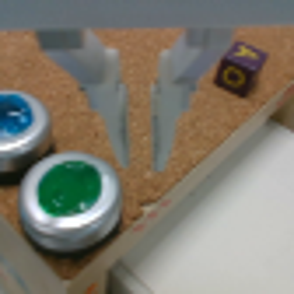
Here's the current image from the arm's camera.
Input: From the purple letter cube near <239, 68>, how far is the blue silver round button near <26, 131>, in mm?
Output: Straight line: 199 millimeters.
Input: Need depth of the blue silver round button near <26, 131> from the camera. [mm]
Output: 262 millimeters or so.
